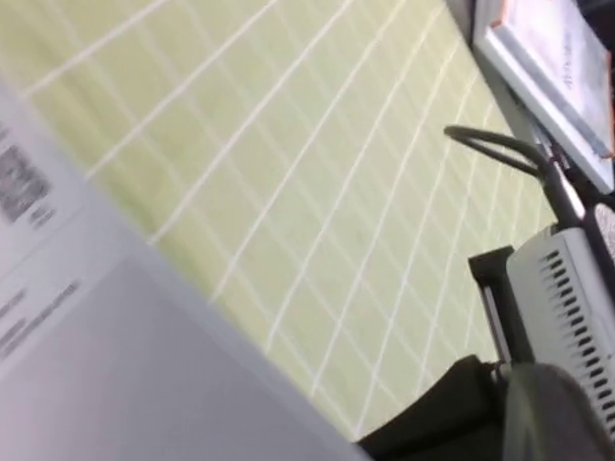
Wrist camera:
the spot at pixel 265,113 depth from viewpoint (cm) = 49
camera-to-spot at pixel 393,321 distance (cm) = 53
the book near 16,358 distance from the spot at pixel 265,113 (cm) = 24
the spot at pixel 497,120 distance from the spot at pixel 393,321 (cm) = 44
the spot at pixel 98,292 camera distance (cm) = 33
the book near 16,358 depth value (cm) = 29
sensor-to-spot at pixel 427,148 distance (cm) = 69
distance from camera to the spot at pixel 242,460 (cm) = 36
